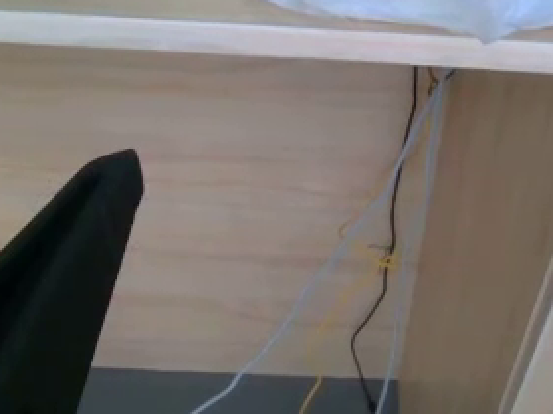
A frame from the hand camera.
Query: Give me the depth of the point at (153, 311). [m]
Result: About 1.257m.
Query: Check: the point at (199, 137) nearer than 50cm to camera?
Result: No.
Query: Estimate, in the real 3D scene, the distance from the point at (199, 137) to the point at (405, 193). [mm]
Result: I'd say 320mm.
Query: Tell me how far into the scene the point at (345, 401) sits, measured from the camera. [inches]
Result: The depth is 49.3in.
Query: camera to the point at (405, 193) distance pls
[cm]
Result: That's 98.5cm.
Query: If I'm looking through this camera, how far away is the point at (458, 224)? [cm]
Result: Its depth is about 77.2cm.
